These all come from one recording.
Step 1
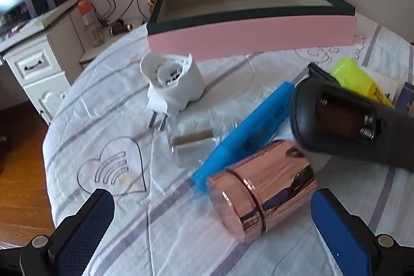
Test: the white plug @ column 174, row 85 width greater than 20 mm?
yes
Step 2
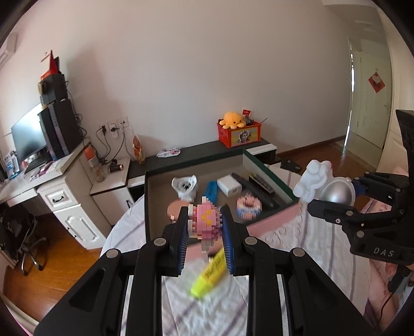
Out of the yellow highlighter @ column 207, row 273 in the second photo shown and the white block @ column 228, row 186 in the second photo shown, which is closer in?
the yellow highlighter
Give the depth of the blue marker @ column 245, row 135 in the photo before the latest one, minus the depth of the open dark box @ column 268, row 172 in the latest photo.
-190 mm
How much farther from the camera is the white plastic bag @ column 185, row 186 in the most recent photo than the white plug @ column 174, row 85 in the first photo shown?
148 mm
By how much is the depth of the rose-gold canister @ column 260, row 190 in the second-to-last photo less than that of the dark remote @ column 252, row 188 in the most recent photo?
218 mm
